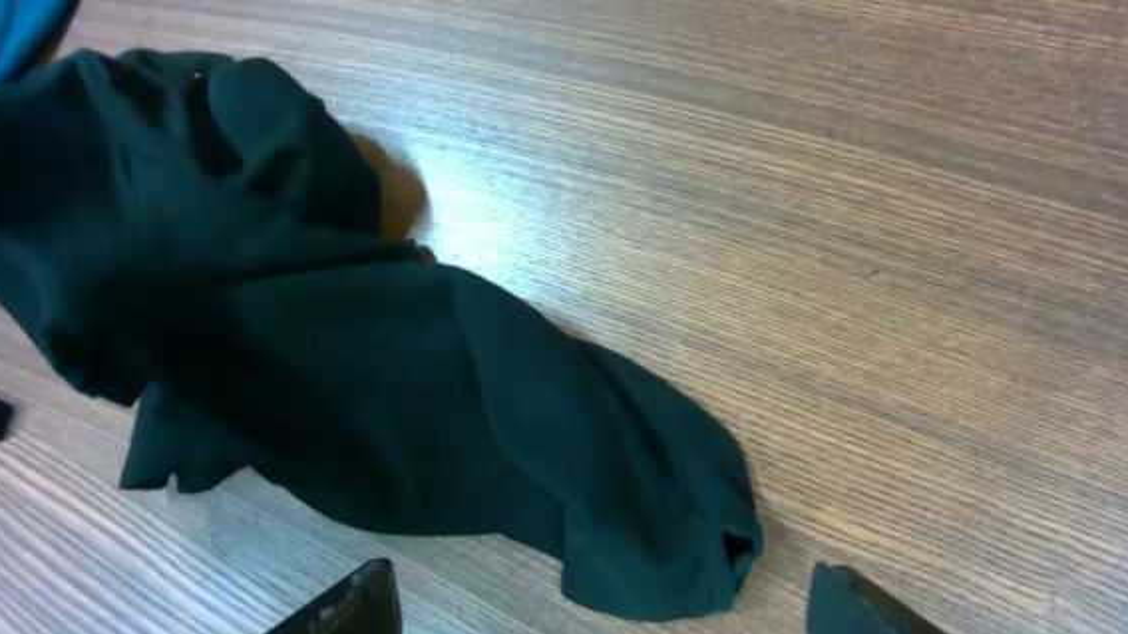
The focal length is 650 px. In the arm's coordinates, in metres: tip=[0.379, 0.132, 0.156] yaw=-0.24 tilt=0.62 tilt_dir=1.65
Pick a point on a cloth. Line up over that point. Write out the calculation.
Cloth: pixel (327, 360)
Going straight down, the gripper lands at: (710, 512)
Gap right in the image ≈ -0.161 m
Gap up in the image ≈ 0.060 m
Image right, in the arm's axes = (cos(yaw), sin(yaw)) = (cos(-0.24), sin(-0.24)) = (0.971, -0.238)
Image up, in the arm's axes = (-sin(yaw), cos(yaw)) = (0.238, 0.971)
Move = gap right * image right + gap up * image up = -0.161 * (0.971, -0.238) + 0.060 * (0.238, 0.971) = (-0.142, 0.097) m
Target = tip + move = (0.379, 0.132) + (-0.142, 0.097) = (0.237, 0.229) m
Distance to move = sqrt((-0.142)^2 + 0.097^2) = 0.172 m
Lined up before moving (within 0.02 m)? 0.172 >= 0.02, so no
